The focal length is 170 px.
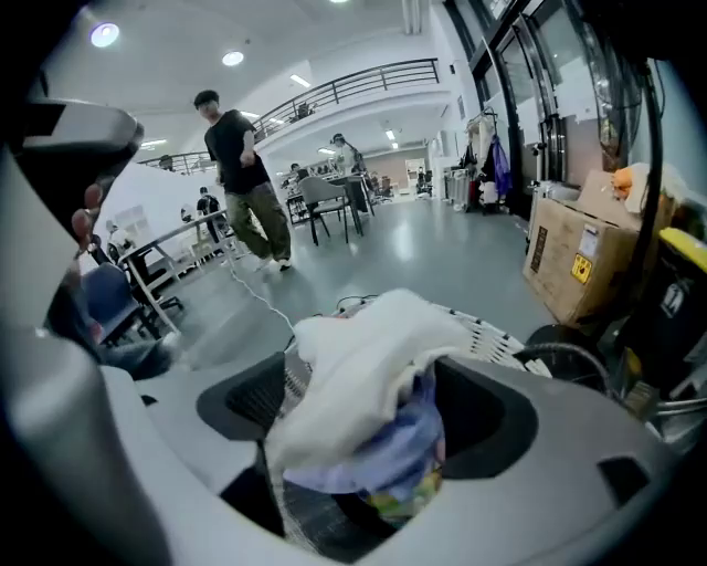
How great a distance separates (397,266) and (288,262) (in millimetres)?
1141

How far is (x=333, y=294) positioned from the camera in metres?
1.076

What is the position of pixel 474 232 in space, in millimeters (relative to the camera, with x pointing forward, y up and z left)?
(1516, 433, -1201)

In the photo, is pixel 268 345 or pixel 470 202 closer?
pixel 268 345

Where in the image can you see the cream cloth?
(365, 353)

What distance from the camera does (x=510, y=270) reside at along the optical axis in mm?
868

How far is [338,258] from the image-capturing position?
1607mm

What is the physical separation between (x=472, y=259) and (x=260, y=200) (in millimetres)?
1808

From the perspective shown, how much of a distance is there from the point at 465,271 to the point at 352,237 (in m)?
1.486

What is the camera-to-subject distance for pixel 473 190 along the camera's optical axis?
2.114 m

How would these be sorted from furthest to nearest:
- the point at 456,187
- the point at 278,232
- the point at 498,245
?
the point at 456,187, the point at 278,232, the point at 498,245

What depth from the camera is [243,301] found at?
128.4 cm

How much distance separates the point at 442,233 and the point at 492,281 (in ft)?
3.084

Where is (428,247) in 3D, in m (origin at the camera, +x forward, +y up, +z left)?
(1.429, 0.244, -0.618)

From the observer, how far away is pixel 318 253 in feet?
6.111

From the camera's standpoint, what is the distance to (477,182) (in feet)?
6.572

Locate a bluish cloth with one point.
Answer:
(392, 452)

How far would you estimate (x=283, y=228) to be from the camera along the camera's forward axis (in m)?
1.525

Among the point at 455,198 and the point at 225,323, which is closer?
the point at 225,323
